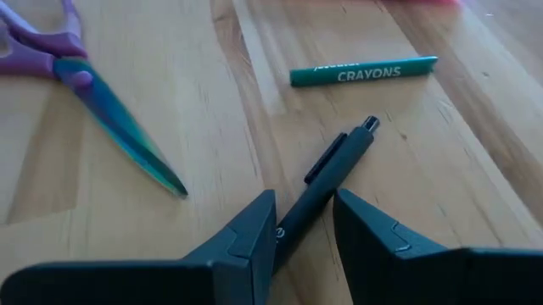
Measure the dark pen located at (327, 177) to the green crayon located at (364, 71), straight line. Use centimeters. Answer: Straight line: 6.1 cm.
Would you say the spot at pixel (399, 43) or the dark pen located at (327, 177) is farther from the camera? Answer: The spot at pixel (399, 43), it's more distant.
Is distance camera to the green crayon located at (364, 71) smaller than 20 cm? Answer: Yes
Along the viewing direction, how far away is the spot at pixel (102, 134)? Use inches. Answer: I'd say 5.5 in.
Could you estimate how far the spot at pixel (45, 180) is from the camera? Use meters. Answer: The spot at pixel (45, 180) sits about 0.132 m away.
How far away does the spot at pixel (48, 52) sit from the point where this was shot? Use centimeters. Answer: It's 16.2 cm away.
